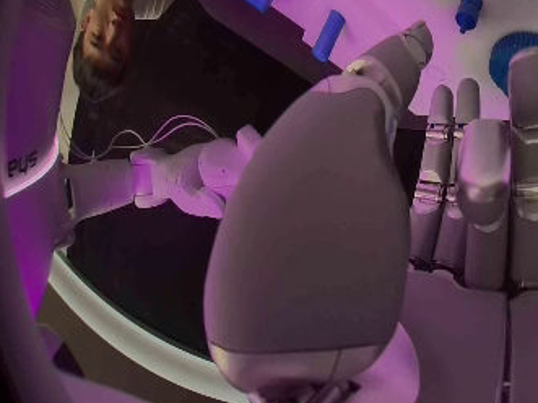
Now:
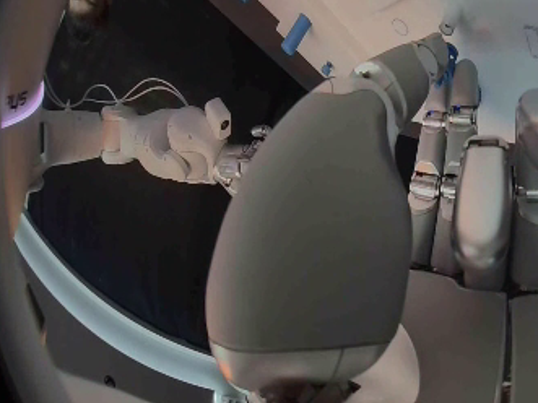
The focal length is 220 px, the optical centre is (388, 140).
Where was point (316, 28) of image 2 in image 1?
[351, 24]
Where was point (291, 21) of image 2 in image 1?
[320, 24]
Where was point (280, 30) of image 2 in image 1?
[307, 39]
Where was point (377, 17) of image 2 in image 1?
out of view
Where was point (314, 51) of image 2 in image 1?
[350, 55]
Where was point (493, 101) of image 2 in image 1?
out of view
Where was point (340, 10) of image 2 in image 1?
out of view
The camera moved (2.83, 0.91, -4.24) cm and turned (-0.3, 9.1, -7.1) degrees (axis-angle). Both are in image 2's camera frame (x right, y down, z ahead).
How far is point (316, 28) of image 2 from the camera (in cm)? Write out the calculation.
In image 1: (351, 24)
Lens distortion: too large to triangulate
Depth ≈ 22.3 cm
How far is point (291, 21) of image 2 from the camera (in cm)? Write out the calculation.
In image 1: (320, 24)
Lens distortion: too large to triangulate
Depth ≈ 24.5 cm
